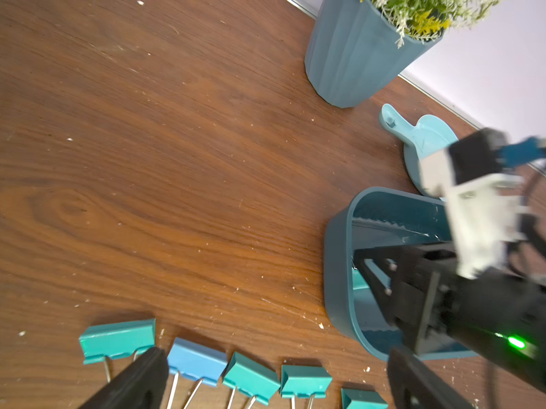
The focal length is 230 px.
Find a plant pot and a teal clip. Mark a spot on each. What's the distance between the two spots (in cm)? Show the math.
Plant pot: at (354, 57), depth ≈ 26.2 cm
Teal clip: at (252, 378), depth ≈ 22.0 cm
Gap across the image ≈ 33.5 cm
Depth gap = 26.2 - 22.0 = 4.2 cm
Straight-line distance = √(gap across the image² + depth gap²) = √(33.5² + 4.2²) = 33.8 cm
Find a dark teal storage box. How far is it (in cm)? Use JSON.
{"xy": [388, 216], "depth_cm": 31.8}
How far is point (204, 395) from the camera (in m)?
0.214
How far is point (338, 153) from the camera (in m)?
0.332
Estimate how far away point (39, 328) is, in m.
0.183
